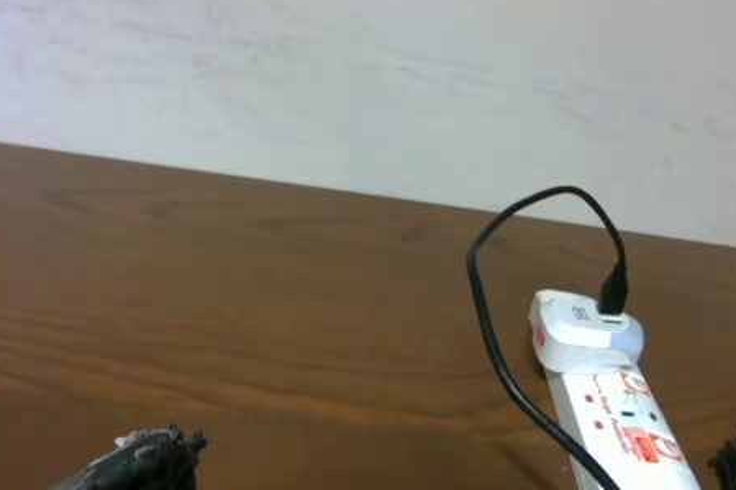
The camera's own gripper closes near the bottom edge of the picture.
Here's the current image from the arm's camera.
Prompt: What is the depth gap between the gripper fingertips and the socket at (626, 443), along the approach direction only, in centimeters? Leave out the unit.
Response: 16.9

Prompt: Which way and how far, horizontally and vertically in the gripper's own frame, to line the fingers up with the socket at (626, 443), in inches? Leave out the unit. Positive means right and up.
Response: [+4.0, -5.5]

